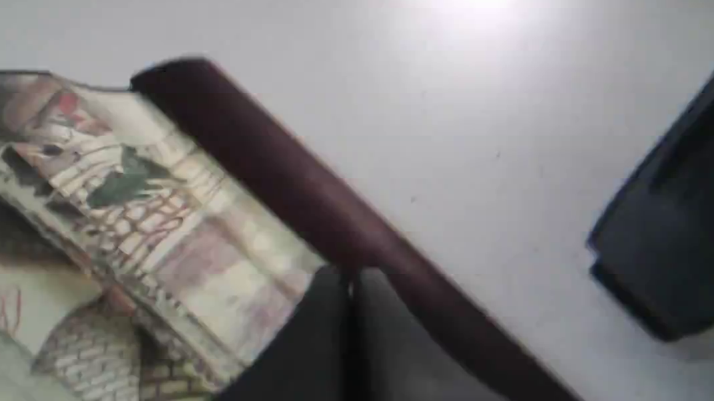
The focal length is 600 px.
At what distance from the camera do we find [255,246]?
7.18 inches

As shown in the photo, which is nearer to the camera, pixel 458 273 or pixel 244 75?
pixel 458 273

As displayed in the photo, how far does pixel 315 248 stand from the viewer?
18.3 centimetres

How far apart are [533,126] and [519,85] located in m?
0.025

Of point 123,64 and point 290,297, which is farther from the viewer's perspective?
point 123,64

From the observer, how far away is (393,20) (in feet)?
0.890

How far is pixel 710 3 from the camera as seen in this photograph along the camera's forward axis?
0.277m

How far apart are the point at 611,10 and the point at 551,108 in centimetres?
8.2

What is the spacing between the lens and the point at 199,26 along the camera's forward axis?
0.268m

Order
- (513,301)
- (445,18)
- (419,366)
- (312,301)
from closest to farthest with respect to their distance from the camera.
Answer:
(419,366) → (312,301) → (513,301) → (445,18)

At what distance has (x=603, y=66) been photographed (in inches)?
9.65

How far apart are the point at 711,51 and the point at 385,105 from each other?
0.457 ft

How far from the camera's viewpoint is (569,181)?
0.202 meters

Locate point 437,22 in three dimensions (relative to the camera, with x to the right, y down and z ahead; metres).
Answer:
(0.037, -0.081, 0.270)

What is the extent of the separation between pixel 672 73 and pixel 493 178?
0.098 m

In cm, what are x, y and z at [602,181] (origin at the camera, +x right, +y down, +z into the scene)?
(8.1, -0.7, 20.2)

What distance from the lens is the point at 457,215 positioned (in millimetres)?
192

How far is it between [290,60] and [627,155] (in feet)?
0.443

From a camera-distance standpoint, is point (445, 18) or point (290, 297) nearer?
point (290, 297)

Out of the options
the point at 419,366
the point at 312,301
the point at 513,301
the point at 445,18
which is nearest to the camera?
the point at 419,366

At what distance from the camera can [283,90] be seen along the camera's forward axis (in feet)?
0.776

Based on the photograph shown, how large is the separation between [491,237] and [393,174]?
0.040 meters

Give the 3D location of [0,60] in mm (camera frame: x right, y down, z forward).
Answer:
(-151, -60, 250)
